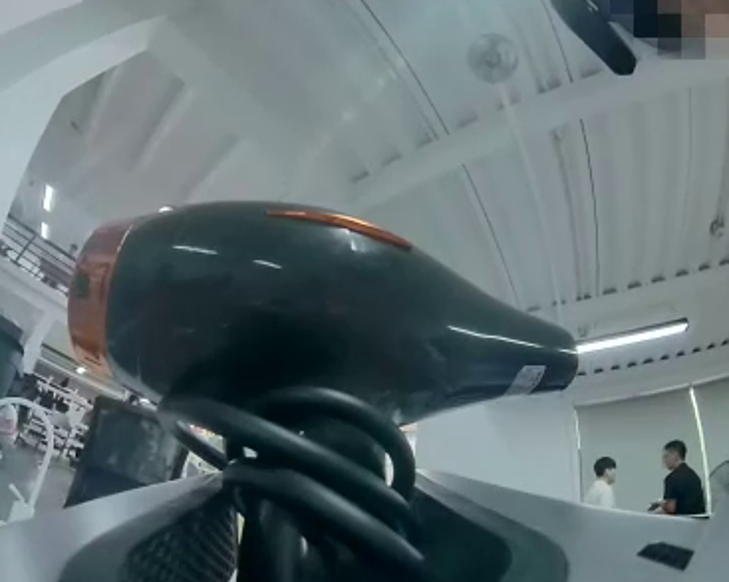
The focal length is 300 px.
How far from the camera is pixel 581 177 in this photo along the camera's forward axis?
1661 mm

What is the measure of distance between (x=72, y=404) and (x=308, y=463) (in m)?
7.849

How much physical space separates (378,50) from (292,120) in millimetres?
564

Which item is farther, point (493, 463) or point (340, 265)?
point (493, 463)

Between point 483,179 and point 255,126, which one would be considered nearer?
point 255,126

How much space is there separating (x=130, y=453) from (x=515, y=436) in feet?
14.818

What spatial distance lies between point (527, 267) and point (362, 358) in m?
2.611

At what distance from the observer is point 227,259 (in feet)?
0.298

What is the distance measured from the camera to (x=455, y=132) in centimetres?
158.0

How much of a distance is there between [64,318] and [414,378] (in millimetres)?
6659

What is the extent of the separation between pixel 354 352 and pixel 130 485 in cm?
151.9

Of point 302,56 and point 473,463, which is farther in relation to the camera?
point 473,463

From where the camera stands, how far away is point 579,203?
1.807m

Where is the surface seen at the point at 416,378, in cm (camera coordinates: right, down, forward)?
(1.9, 3.0, 10.2)

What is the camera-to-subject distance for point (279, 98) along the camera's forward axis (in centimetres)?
143.7

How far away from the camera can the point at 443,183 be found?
184.7 centimetres

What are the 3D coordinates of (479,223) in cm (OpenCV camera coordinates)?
(80.8, -47.9, 206.3)

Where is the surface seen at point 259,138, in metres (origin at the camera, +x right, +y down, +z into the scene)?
(-0.535, -0.824, 1.452)

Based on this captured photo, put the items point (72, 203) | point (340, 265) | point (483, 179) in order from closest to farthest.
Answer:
1. point (340, 265)
2. point (483, 179)
3. point (72, 203)

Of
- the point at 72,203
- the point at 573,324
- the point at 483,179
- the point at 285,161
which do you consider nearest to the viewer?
the point at 285,161

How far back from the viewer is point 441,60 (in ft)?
4.242

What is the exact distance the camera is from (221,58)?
116.3 cm

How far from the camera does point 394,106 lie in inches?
59.56
